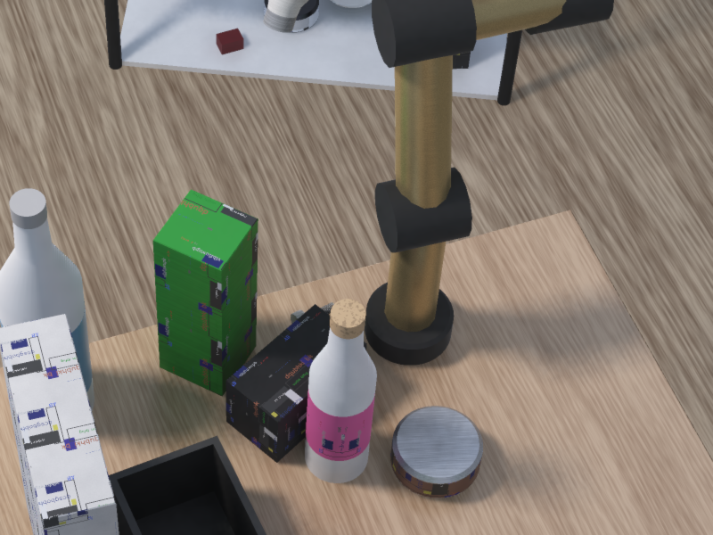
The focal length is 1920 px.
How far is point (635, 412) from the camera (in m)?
1.858
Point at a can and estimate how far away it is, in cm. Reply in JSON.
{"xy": [436, 451], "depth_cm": 177.9}
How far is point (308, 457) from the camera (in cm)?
178.7
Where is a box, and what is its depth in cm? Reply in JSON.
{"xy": [206, 291], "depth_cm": 171.9}
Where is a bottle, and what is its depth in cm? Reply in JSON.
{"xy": [340, 399], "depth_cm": 168.1}
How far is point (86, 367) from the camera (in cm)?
176.7
